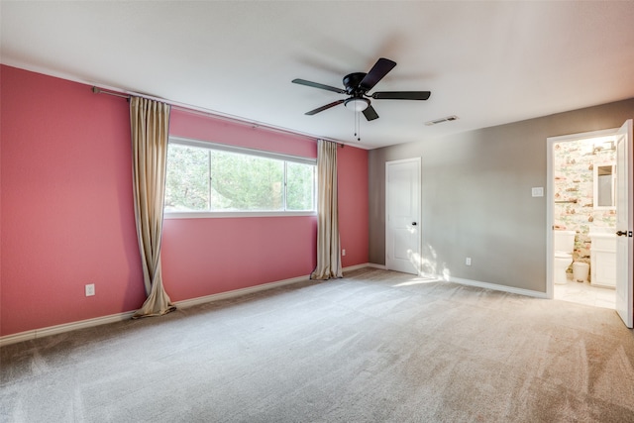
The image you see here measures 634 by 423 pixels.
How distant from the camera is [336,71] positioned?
101 inches

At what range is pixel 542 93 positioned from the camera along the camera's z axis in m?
3.05

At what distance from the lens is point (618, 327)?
286 centimetres

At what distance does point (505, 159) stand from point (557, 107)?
0.88 meters

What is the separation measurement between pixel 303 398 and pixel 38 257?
2.85 metres

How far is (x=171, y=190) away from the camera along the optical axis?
3482mm

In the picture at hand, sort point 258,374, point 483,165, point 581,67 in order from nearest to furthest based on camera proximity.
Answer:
point 258,374 < point 581,67 < point 483,165

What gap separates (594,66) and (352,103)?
220cm

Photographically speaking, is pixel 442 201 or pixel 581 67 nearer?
pixel 581 67

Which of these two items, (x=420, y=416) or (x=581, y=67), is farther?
(x=581, y=67)

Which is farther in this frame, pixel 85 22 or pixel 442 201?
pixel 442 201

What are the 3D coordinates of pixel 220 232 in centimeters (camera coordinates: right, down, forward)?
(-136, 29, 385)

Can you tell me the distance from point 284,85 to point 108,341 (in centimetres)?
306

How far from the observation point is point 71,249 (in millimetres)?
2795

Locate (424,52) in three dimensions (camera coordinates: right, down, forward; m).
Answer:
(0.90, -1.32, 2.28)

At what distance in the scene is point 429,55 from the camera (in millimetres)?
2322

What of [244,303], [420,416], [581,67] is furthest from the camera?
[244,303]

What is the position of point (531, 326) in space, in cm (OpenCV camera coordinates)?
(229, 123, 291)

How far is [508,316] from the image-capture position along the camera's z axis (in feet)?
10.4

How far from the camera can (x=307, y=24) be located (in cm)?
194

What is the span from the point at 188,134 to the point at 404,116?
2.93 meters

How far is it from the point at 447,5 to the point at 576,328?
335 centimetres

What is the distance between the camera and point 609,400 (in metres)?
1.78
